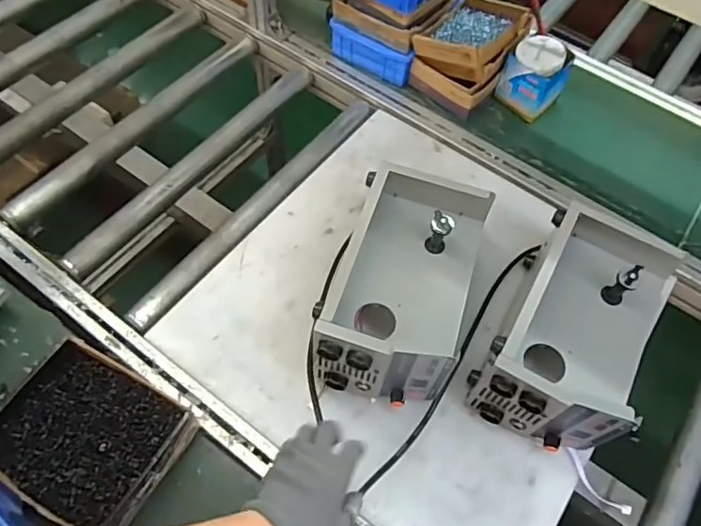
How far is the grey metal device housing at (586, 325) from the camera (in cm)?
72.2
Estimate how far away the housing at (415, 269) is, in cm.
74.1
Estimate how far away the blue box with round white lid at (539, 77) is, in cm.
100.9
